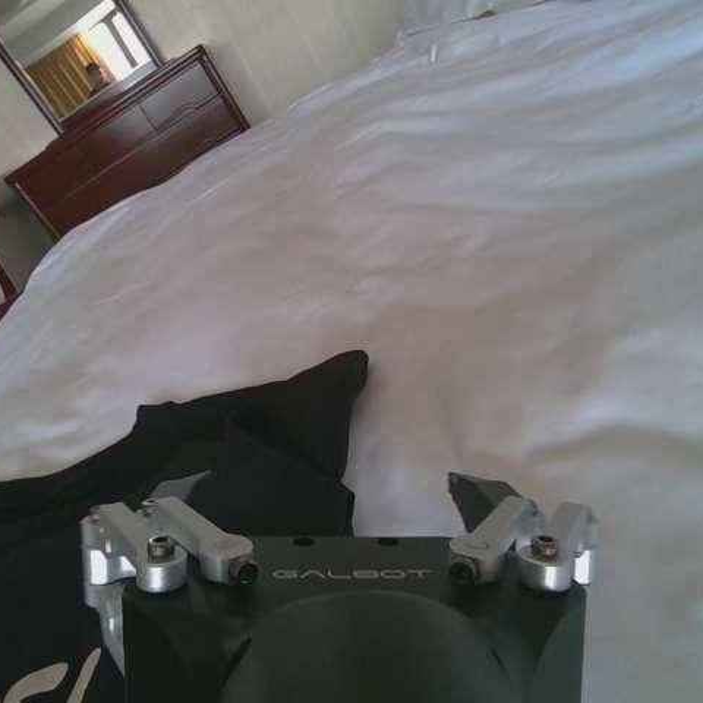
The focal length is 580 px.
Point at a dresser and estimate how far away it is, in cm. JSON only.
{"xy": [136, 139], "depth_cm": 265.8}
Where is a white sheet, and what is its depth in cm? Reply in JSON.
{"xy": [530, 216], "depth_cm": 37.9}
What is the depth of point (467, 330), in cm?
32.0
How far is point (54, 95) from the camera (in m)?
2.889
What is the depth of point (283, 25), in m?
2.879
